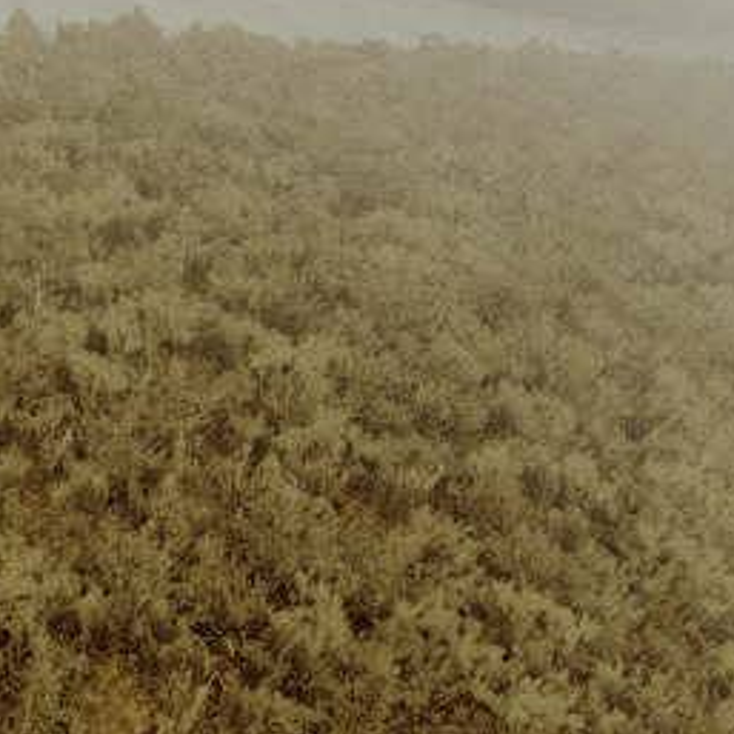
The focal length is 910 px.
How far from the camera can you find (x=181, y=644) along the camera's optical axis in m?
4.90

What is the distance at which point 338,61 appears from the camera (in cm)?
1690

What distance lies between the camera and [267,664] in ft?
16.6

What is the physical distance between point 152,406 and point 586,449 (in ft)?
12.4

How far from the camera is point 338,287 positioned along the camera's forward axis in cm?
899

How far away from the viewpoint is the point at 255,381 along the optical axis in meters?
7.04

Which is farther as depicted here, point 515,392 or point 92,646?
point 515,392

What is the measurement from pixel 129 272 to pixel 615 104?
1513 cm

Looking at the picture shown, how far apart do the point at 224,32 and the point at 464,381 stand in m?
11.2

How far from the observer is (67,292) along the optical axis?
767 cm

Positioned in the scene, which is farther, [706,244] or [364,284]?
[706,244]

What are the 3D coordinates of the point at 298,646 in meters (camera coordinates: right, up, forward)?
(-0.40, -1.42, 5.16)

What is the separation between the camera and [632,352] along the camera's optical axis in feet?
30.6

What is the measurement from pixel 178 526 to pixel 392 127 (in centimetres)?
930

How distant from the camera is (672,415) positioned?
28.1 feet

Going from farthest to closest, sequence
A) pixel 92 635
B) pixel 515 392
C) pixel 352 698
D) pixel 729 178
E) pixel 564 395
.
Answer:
pixel 729 178, pixel 564 395, pixel 515 392, pixel 352 698, pixel 92 635

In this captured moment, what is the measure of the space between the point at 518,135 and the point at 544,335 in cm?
728

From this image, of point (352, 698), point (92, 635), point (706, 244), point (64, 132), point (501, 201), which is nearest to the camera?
point (92, 635)

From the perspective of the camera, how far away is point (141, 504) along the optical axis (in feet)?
18.5

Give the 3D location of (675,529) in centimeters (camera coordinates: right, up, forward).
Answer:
(208, -105, 725)

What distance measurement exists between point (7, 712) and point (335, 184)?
7.58 m

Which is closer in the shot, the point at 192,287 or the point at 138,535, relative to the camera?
the point at 138,535

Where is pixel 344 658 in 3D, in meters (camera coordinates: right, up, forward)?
(-0.15, -1.35, 4.77)
